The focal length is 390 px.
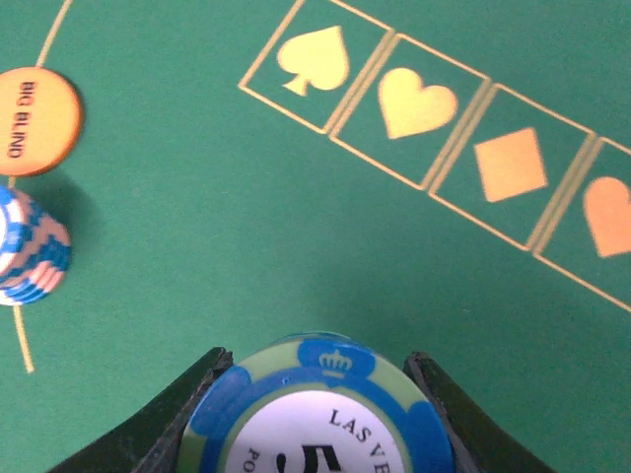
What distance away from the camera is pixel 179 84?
6.49 inches

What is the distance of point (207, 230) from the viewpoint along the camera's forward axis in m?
0.15

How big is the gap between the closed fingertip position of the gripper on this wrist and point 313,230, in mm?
66

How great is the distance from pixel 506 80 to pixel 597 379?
119 millimetres

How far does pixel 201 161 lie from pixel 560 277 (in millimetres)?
147

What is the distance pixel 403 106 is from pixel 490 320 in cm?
9.0

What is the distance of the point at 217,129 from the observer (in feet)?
0.53

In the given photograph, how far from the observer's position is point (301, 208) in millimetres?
153

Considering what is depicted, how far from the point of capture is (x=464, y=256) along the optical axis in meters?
0.15

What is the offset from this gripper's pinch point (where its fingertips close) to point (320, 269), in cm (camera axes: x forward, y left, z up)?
(5.4, -0.1, 1.9)

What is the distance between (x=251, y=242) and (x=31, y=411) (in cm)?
10.8

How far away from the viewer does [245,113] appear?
6.34 inches

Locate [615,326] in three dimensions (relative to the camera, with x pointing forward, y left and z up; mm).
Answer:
(139, -109, -34)

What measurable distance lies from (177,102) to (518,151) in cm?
14.1

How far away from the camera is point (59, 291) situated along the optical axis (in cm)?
15.5

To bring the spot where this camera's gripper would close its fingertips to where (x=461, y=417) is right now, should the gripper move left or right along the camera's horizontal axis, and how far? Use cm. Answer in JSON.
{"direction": "right", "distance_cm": 2.2}

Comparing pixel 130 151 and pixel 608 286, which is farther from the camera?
pixel 130 151

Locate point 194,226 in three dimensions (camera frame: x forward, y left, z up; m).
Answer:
(0.155, 0.048, 0.003)

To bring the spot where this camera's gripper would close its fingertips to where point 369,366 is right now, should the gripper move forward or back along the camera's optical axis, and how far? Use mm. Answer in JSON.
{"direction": "back", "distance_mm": 37}

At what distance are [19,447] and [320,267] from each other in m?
0.14

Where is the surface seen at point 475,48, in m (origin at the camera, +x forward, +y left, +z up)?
(0.158, -0.066, 0.077)

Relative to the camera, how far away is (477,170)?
0.15m

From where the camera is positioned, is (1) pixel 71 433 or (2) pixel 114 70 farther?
(2) pixel 114 70

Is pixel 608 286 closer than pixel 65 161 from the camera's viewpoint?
Yes

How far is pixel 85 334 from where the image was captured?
0.498 feet
